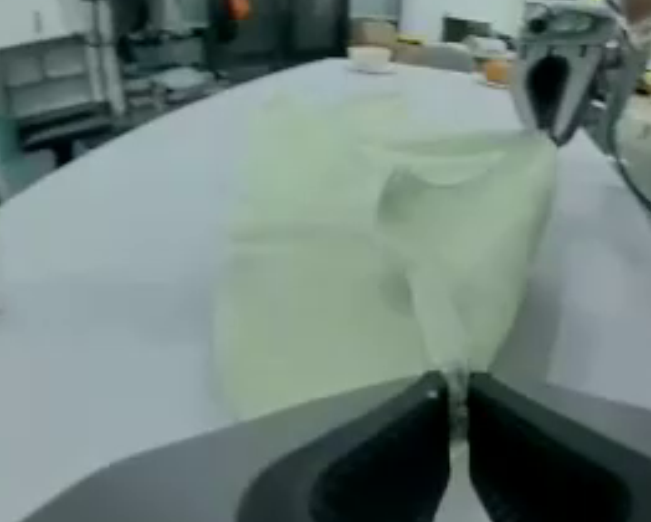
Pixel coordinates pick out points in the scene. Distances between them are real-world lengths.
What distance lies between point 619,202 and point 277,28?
4.14 meters

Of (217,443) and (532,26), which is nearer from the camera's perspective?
(217,443)

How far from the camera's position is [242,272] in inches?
10.78

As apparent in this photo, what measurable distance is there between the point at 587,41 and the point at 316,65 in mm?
795

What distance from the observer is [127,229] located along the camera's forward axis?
13.37 inches

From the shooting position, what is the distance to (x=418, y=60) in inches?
43.07

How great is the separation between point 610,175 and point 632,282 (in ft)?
0.81

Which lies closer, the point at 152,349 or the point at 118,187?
the point at 152,349

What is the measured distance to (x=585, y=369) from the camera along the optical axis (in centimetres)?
19.2

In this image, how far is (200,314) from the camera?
258 millimetres

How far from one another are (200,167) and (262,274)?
0.23 m

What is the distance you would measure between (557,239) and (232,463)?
12.67 inches

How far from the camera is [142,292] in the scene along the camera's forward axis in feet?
0.90

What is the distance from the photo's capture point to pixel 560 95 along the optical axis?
0.27 metres

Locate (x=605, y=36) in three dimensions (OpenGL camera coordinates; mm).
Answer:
(238, 199, -228)

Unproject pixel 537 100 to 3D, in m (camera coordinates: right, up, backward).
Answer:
(0.200, 0.155, -0.298)

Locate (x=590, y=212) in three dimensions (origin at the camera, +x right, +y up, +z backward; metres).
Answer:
(0.279, 0.046, -0.330)

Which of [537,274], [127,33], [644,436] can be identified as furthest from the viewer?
[127,33]

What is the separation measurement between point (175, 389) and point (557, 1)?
1.360ft

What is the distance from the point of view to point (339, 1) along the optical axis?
3.81 m

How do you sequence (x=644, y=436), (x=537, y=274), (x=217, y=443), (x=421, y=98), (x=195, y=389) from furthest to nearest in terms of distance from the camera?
(x=421, y=98) → (x=537, y=274) → (x=195, y=389) → (x=217, y=443) → (x=644, y=436)

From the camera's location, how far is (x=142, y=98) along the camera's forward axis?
315.4cm

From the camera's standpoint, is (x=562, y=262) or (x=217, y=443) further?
(x=562, y=262)
